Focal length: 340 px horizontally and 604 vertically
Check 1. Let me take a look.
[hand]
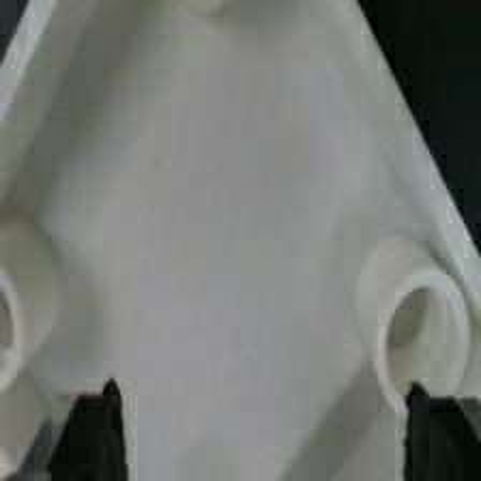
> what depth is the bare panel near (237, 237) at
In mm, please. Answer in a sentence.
From where the picture was taken, the bare panel near (237, 237) is about 148 millimetres away.
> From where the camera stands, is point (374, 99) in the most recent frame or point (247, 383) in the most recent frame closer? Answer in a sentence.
Comparing how far point (374, 99) in the most recent frame and point (247, 383) in the most recent frame are from the camera, the nearer is point (374, 99) in the most recent frame.
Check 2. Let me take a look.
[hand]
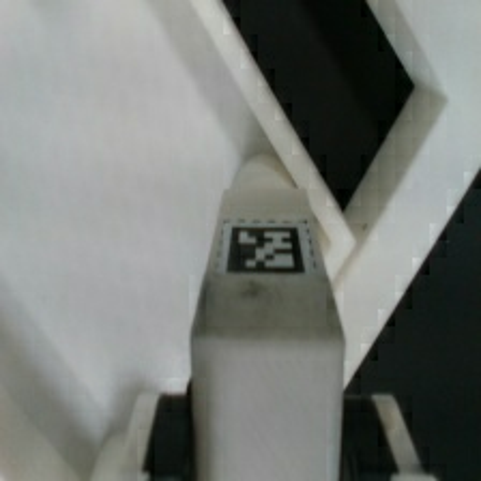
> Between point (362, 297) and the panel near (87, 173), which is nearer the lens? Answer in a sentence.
Checking the panel near (87, 173) against point (362, 297), the one with less depth is point (362, 297).
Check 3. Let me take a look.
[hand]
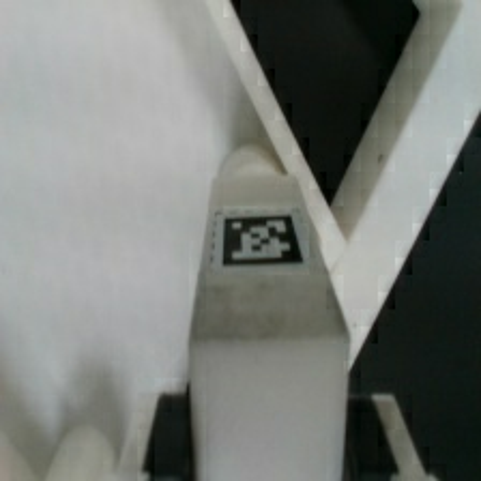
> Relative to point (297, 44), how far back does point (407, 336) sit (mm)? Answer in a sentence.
Seen from the camera, point (407, 336) lies further off than point (297, 44) by about 22 millimetres.
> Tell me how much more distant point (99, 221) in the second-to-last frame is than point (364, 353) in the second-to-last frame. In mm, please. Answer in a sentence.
With point (364, 353) in the second-to-last frame set to zero depth, point (99, 221) in the second-to-last frame sits at 27 millimetres.
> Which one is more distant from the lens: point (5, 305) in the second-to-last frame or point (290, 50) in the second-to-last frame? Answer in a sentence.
Out of point (5, 305) in the second-to-last frame and point (290, 50) in the second-to-last frame, the one further from the camera is point (5, 305) in the second-to-last frame.
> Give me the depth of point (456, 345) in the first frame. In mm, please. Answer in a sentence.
Seen from the camera, point (456, 345) in the first frame lies at a depth of 136 millimetres.
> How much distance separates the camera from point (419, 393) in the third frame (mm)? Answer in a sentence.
The distance from the camera to point (419, 393) in the third frame is 168 millimetres.
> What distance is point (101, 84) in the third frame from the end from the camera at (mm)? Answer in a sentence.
The range from the camera to point (101, 84) in the third frame from the end is 141 millimetres.
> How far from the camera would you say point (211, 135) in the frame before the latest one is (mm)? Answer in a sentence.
Looking through the camera, point (211, 135) in the frame before the latest one is about 155 millimetres away.
